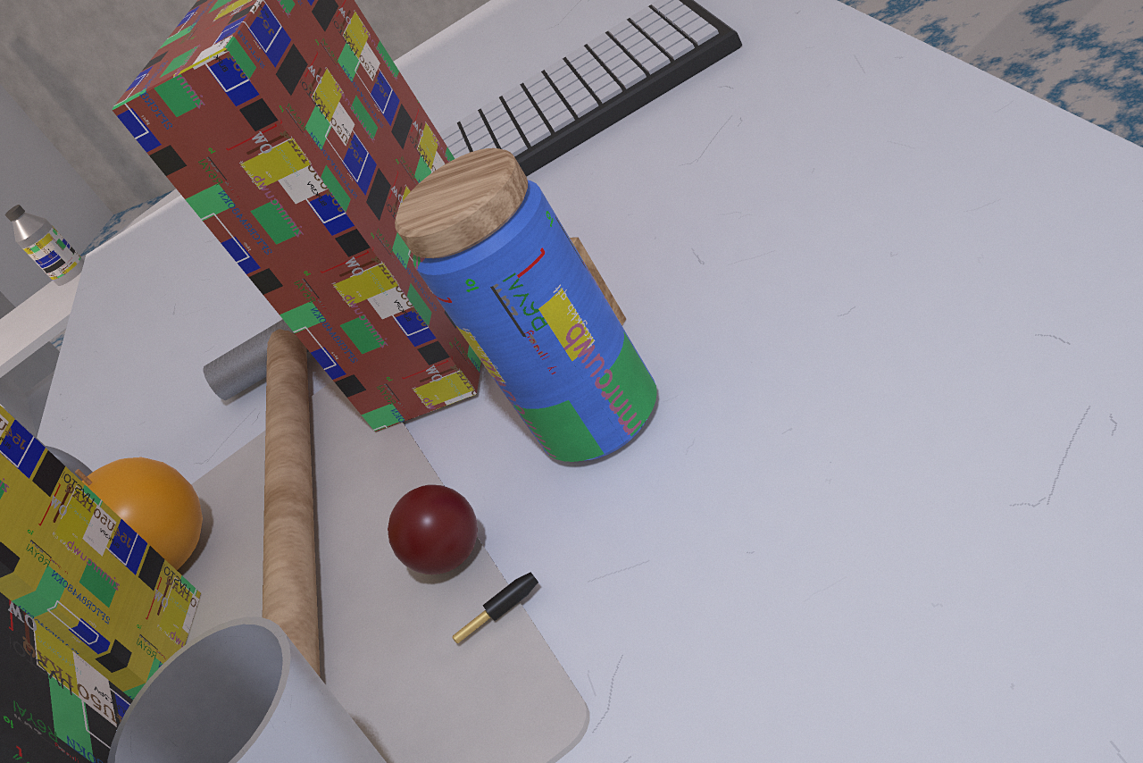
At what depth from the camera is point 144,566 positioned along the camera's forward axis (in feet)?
1.843

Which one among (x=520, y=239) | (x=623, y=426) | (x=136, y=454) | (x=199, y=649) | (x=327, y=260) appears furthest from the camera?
(x=136, y=454)

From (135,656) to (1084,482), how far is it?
1.370 feet

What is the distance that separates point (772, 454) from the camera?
0.472 meters

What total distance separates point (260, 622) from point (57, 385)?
2.074 ft

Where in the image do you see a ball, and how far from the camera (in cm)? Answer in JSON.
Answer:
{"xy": [432, 529], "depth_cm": 48.7}

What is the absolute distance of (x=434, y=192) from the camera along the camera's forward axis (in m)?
0.472

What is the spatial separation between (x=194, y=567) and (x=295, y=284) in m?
0.172

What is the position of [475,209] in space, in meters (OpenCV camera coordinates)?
(-0.038, -0.067, 0.444)

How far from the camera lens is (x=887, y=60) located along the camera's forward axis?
0.666 metres

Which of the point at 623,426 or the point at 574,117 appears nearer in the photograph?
the point at 623,426

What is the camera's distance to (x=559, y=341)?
48.0 cm

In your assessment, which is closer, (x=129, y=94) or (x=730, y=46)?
(x=129, y=94)

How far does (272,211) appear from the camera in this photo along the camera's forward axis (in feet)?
1.773

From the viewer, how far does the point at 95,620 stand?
1.697 feet

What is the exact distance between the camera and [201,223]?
1051mm

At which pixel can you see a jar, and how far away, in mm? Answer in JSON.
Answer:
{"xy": [527, 305], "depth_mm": 467}

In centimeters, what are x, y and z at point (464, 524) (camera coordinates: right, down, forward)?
(-4.7, 6.2, 49.4)

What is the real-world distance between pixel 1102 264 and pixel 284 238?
0.367 m
